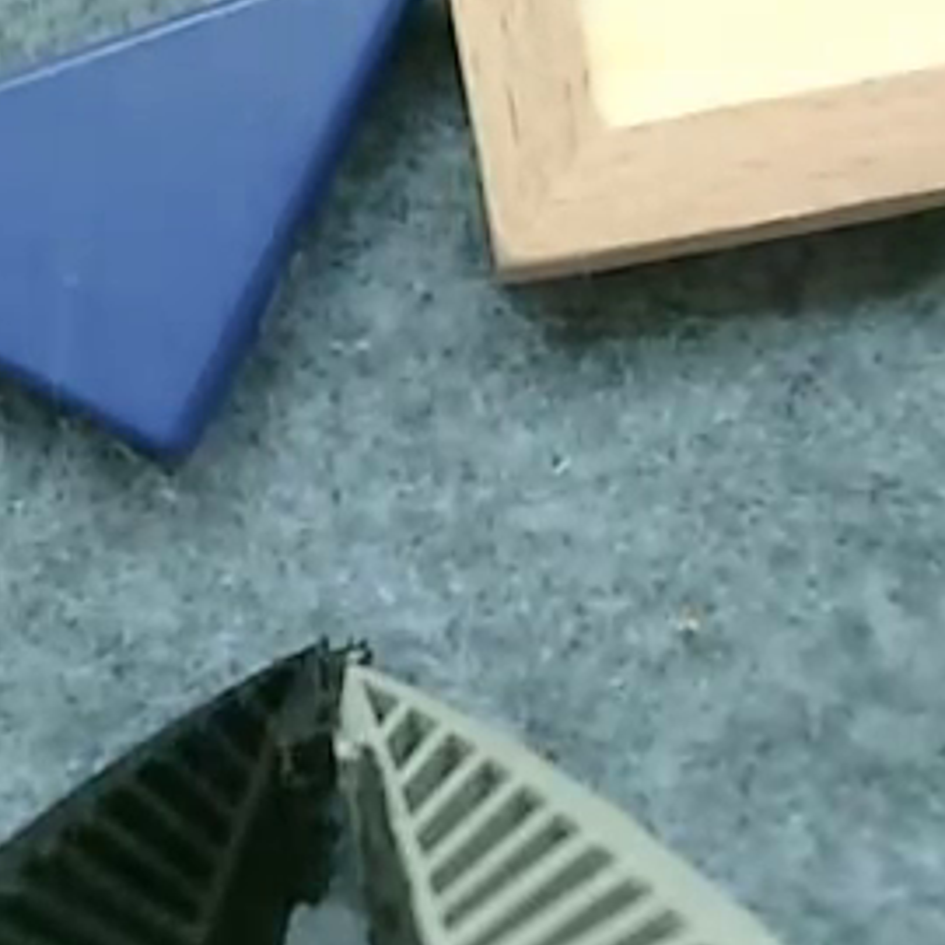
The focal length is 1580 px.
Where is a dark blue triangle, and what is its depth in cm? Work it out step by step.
Pixel: (85, 218)
Endpoints: (59, 66), (191, 442)
Apparent size = √((191 - 59)² + (442 - 66)²) = 398 px
Real size ≈ 3.3 cm
Distance from the camera = focal length × real size / apparent size = 1580 × 3.3 / 398 = 13.1 cm
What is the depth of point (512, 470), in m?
0.13
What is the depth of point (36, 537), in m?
0.14
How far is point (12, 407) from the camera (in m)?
0.14
